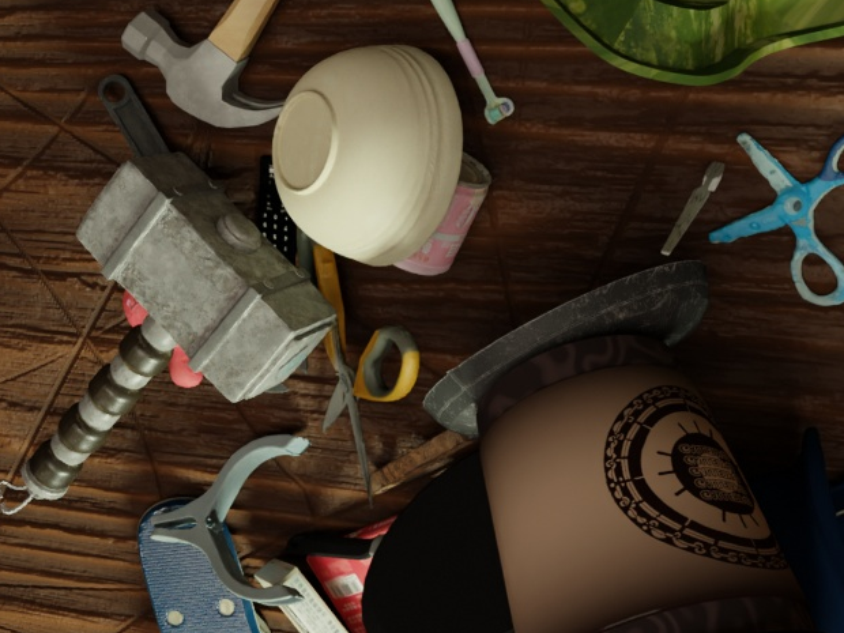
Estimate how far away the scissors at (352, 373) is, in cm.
91.0
